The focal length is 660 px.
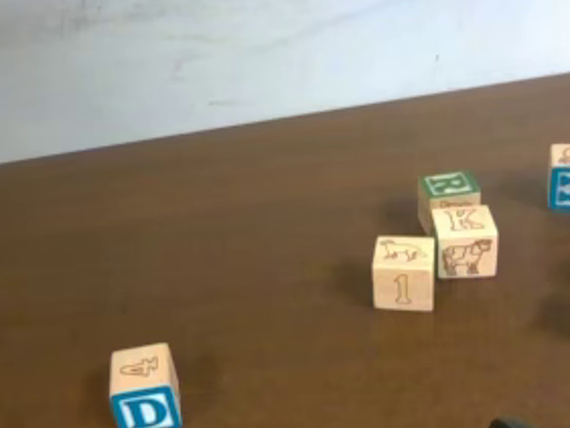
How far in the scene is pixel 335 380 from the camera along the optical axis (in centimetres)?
33.4

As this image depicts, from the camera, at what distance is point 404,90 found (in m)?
0.623

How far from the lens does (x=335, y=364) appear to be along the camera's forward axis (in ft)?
1.126

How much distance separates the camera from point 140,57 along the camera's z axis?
1.918 ft

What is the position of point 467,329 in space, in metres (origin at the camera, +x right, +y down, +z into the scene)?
(0.090, 0.059, 0.356)

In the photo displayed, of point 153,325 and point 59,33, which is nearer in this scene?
point 153,325

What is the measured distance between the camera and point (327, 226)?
1.497 feet

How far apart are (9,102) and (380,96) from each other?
0.345 meters

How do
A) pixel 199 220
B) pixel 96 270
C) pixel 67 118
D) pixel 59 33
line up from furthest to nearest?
pixel 67 118 > pixel 59 33 > pixel 199 220 > pixel 96 270

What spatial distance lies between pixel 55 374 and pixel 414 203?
260mm

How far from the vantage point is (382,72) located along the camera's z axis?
2.011ft

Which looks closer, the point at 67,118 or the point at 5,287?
the point at 5,287

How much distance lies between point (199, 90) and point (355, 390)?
1.180 ft

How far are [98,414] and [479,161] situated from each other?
0.325 meters

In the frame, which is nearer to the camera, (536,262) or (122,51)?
(536,262)

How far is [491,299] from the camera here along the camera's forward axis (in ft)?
1.227

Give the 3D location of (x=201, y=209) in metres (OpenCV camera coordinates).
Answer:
(-0.064, -0.003, 0.497)

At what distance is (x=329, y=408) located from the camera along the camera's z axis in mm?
319

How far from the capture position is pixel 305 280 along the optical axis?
0.405 meters

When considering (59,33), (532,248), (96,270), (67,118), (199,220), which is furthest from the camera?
(67,118)

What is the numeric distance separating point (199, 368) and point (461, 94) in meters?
0.378

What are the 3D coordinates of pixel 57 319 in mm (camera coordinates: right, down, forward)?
(-143, 67, 398)

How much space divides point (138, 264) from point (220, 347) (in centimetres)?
10.8
